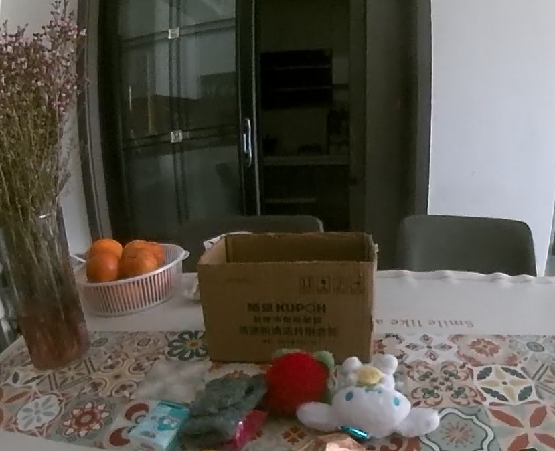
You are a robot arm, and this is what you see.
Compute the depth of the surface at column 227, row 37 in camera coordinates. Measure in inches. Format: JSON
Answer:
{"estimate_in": 68.2}
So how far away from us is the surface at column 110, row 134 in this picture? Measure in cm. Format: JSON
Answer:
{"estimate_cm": 190.8}
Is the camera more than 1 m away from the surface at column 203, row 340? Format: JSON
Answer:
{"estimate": false}
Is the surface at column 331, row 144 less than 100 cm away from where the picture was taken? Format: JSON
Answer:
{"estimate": false}
